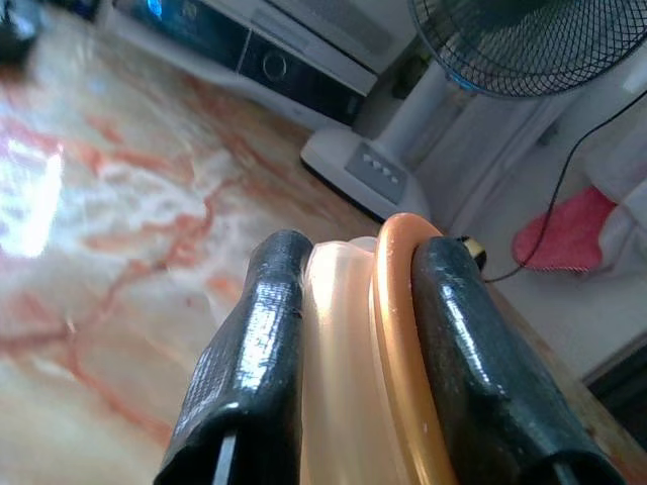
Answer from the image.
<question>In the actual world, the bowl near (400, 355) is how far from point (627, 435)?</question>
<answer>It comes to 66.6 centimetres.</answer>
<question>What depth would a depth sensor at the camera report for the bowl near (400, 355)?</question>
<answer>Roughly 7.2 centimetres.</answer>
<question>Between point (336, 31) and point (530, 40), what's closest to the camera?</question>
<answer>Point (530, 40) sits closer.</answer>
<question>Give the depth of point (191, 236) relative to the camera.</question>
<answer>That's 33.6 centimetres.</answer>
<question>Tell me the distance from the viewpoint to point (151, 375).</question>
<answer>21.9 centimetres from the camera.</answer>
